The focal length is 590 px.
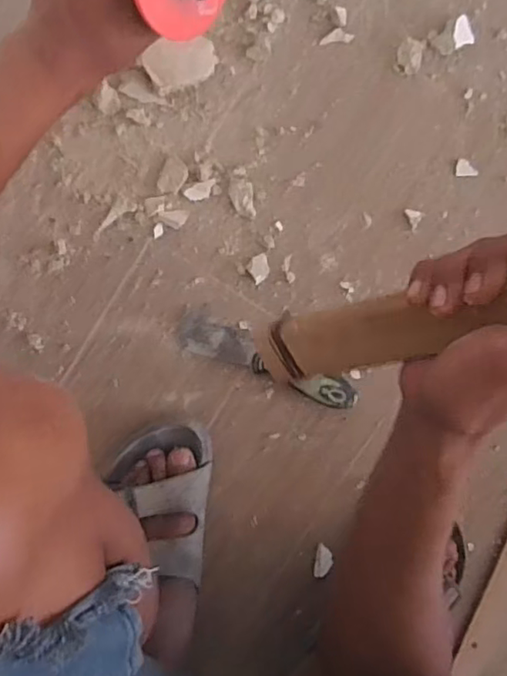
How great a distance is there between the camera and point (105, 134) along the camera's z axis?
0.571 meters

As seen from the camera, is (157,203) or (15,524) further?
(157,203)

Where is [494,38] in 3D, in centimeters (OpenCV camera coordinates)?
(22.8, -28.4, 57.1)

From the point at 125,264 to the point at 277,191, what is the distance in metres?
0.165

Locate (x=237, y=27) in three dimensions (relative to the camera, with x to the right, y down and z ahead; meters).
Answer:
(-0.014, -0.287, 0.563)

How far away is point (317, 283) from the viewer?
0.591m

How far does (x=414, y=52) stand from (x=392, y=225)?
0.518 ft

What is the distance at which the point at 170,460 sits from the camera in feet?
1.908

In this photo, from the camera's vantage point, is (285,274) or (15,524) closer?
(15,524)

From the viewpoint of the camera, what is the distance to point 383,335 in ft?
1.048

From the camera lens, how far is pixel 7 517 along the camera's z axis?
7.96 inches

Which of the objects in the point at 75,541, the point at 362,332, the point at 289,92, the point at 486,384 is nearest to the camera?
the point at 75,541

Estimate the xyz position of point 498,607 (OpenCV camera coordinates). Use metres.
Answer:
(0.263, 0.289, 0.618)

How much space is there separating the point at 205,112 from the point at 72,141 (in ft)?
0.419

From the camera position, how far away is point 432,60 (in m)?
0.568

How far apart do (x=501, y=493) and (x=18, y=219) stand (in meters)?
0.557

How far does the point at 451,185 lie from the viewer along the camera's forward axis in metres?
0.584

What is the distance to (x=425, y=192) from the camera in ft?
1.922

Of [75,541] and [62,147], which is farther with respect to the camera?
[62,147]

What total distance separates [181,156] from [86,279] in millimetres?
150

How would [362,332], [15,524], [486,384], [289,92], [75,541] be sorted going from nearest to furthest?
[15,524], [75,541], [486,384], [362,332], [289,92]

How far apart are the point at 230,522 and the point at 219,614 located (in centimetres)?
9.6

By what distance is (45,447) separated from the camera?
0.219 meters
